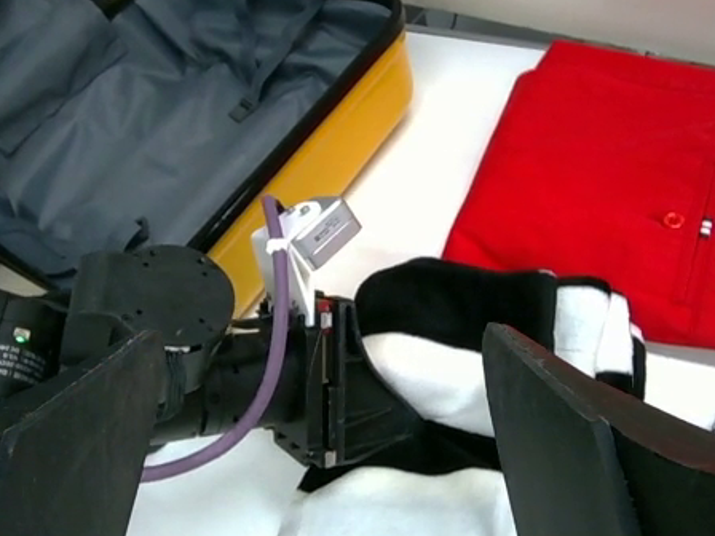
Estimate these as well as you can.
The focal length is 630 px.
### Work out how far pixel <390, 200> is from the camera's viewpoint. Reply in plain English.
The depth is 59.2 cm.

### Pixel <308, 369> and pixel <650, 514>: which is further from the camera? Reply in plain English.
I think pixel <308, 369>.

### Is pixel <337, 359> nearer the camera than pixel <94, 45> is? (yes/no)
Yes.

